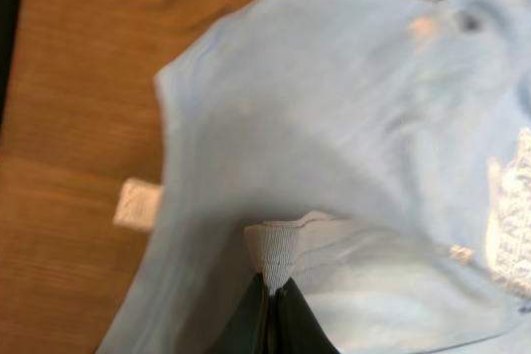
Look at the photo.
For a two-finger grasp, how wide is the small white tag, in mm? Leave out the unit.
23
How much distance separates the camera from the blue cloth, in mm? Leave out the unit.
212
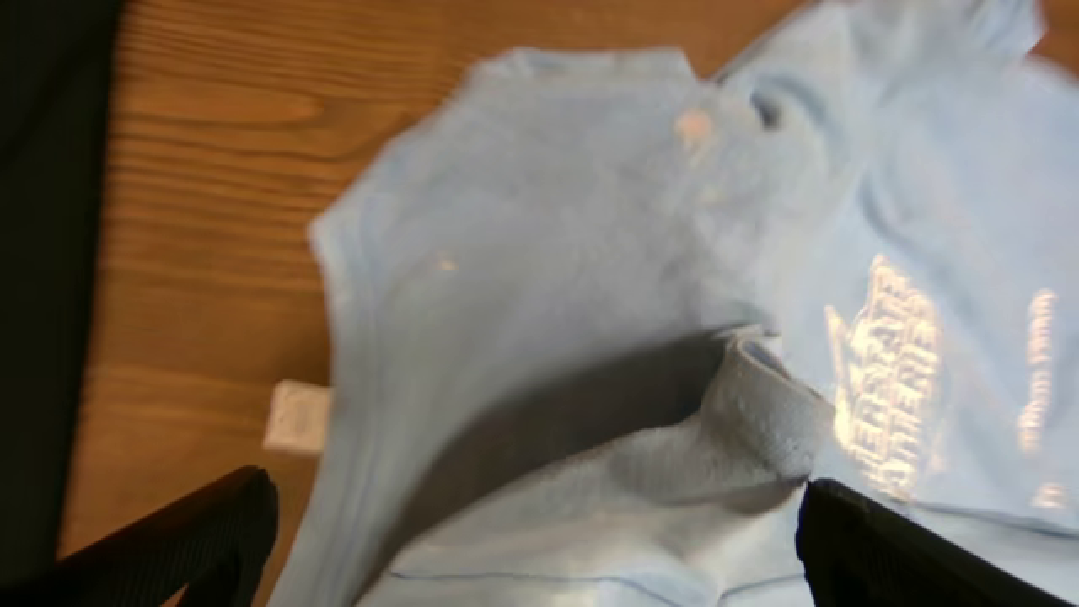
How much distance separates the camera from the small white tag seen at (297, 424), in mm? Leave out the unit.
227
